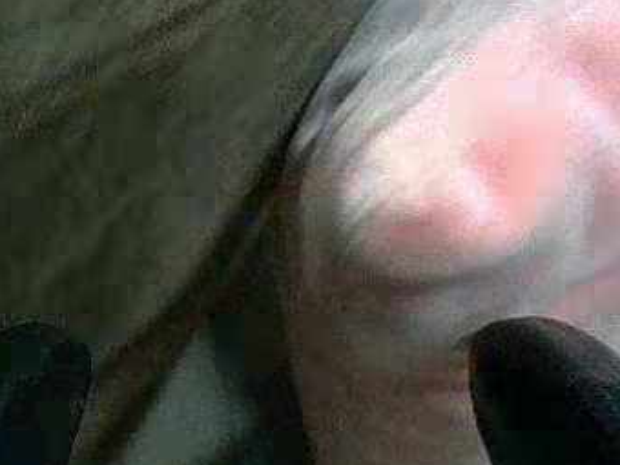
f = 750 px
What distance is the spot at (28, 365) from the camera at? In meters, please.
0.080 meters, roughly.
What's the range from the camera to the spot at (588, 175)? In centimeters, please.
11.1 centimeters, roughly.
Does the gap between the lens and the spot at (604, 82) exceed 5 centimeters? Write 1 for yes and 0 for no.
1
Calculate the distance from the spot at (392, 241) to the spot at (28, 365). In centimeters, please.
Around 5.6 centimeters, point to point.
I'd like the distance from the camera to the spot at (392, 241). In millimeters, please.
The spot at (392, 241) sits about 112 millimeters away.
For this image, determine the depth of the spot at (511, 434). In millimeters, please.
Roughly 96 millimeters from the viewpoint.
